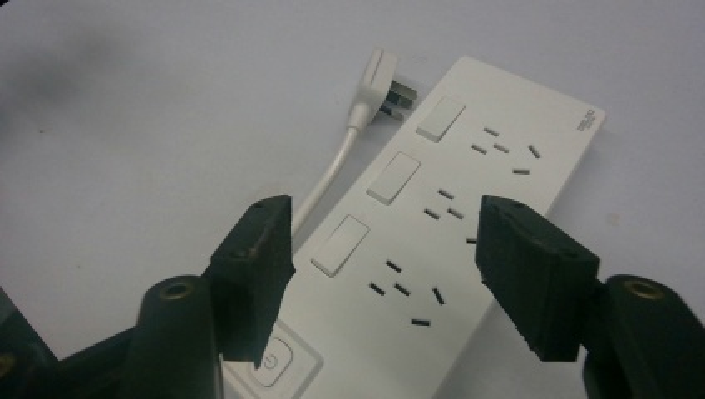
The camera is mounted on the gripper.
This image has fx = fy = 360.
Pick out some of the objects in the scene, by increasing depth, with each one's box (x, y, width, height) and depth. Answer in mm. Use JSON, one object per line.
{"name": "white power strip", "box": [224, 58, 381, 341], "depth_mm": 159}
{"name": "white power plug", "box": [293, 48, 124, 186], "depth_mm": 203}

